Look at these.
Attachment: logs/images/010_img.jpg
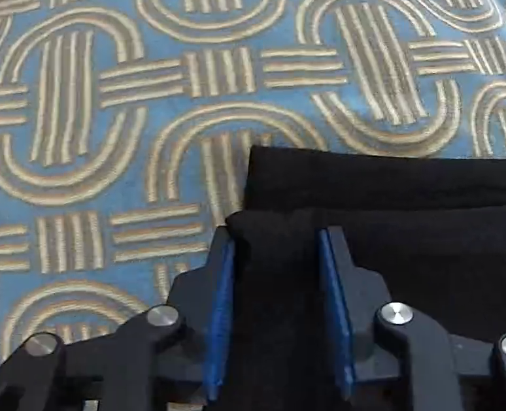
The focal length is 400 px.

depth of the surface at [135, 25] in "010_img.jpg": 12.6 cm
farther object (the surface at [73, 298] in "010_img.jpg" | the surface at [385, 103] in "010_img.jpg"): The surface at [385, 103] in "010_img.jpg"
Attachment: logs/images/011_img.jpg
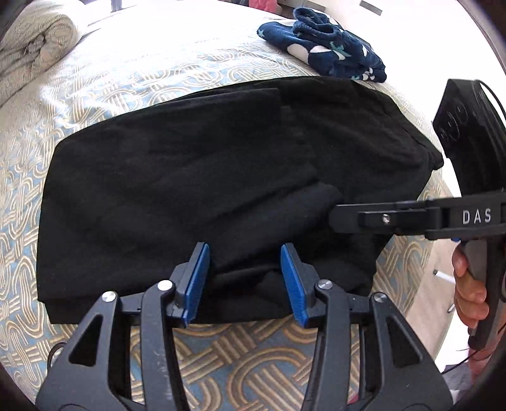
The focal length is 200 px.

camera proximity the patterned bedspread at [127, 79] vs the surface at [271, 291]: The surface at [271, 291]
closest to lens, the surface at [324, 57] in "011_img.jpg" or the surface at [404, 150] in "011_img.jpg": The surface at [404, 150] in "011_img.jpg"
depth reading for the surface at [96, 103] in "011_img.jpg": 18.5 cm
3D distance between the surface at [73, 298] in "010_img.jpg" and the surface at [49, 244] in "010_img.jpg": 1.7 cm
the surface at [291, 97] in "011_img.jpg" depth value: 19.8 cm
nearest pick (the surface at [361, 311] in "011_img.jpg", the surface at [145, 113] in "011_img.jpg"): The surface at [361, 311] in "011_img.jpg"
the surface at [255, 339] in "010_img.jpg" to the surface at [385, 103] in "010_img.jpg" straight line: 8.7 cm
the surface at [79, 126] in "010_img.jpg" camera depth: 11.6 cm
